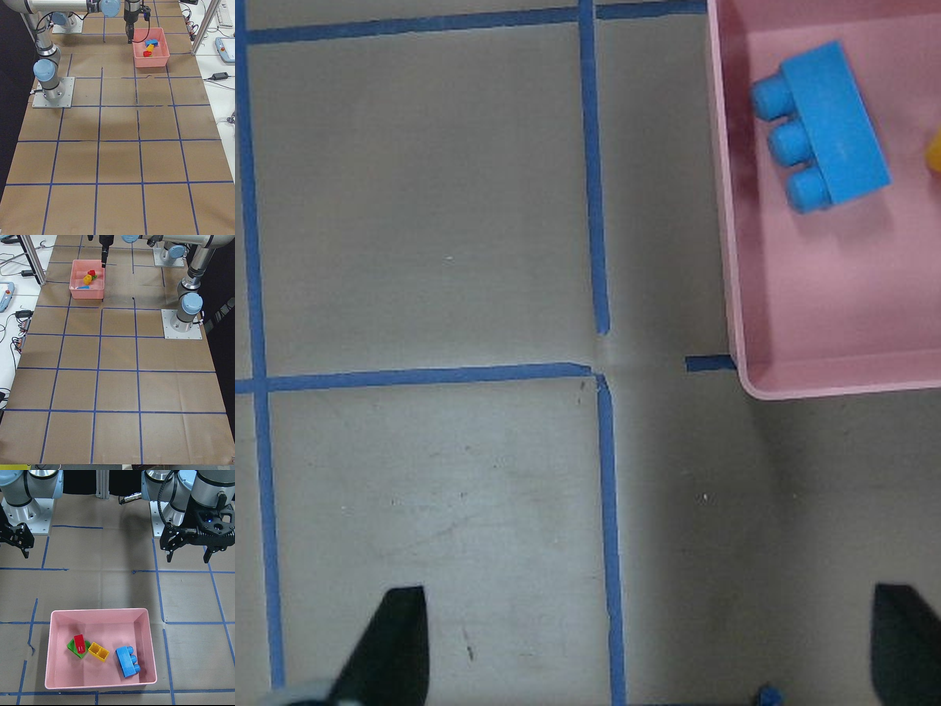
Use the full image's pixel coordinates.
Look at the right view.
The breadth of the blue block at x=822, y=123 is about 2.4 in.
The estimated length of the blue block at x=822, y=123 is 3.7 in.
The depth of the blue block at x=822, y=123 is 17.7 in.
